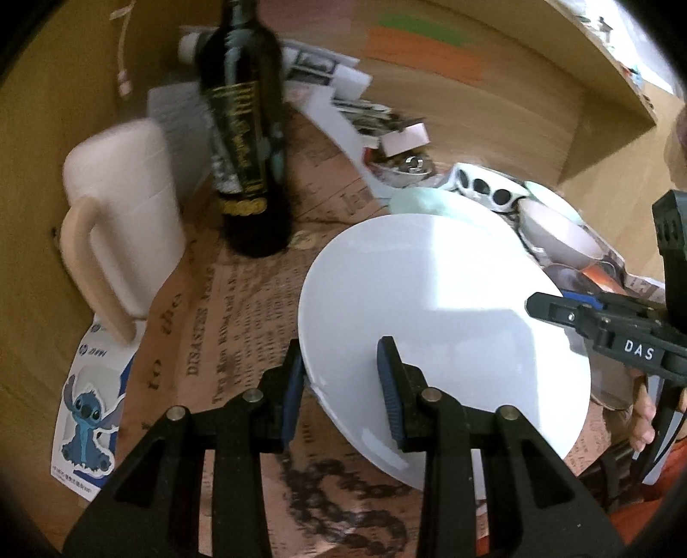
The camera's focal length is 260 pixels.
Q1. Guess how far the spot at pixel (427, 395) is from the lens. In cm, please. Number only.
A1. 7.7

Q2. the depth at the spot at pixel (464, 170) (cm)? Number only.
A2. 37.4

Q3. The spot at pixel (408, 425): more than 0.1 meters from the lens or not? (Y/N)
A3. N

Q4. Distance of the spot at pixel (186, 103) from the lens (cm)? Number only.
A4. 17.9

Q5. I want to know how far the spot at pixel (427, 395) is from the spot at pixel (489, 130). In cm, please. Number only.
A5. 50.0

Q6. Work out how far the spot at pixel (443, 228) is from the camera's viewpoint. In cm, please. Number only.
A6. 19.4

